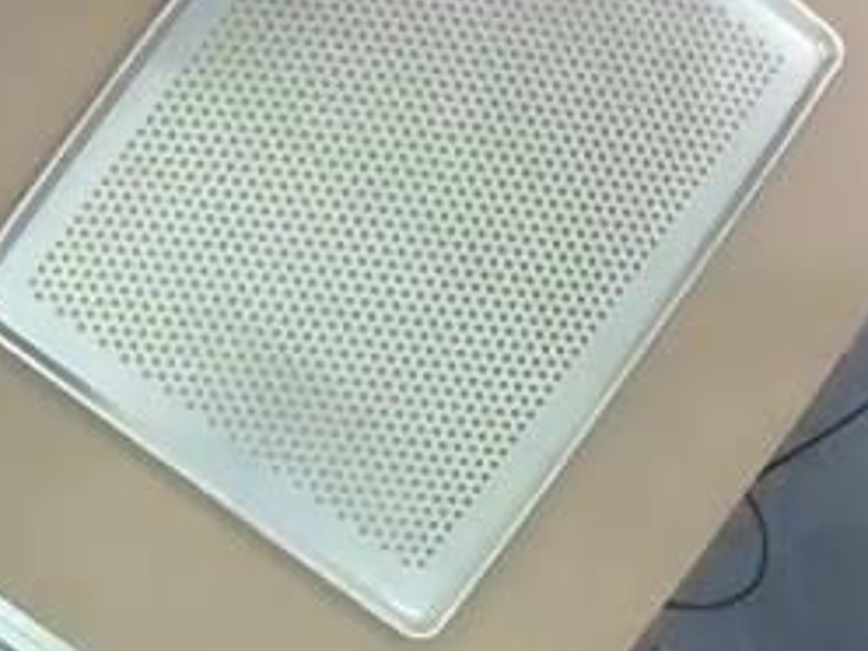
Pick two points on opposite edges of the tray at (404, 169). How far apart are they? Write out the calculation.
Actual size ≈ 30.7 cm
Edge pixels: (173, 0), (645, 350)
Apparent size = √((645 - 173)² + (350 - 0)²) = 588 px
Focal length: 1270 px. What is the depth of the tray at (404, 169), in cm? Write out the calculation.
Distance from the camera = focal length · actual size / apparent size = 1270 · 30.7 / 588 = 66.3 cm
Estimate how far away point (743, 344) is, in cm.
65.4
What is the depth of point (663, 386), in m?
0.66
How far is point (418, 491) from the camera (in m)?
0.66
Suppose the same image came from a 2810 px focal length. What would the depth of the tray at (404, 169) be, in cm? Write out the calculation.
Distance from the camera = focal length · actual size / apparent size = 2810 · 30.7 / 588 = 146.7 cm
